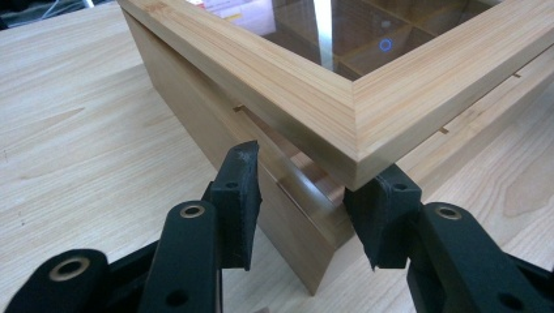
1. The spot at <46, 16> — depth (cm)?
roughly 149.1 cm
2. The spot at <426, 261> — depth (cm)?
roughly 6.9 cm
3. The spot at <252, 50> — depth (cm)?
roughly 10.3 cm
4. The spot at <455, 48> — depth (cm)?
roughly 9.6 cm
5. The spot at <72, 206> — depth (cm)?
roughly 19.0 cm
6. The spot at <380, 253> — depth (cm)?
roughly 7.7 cm
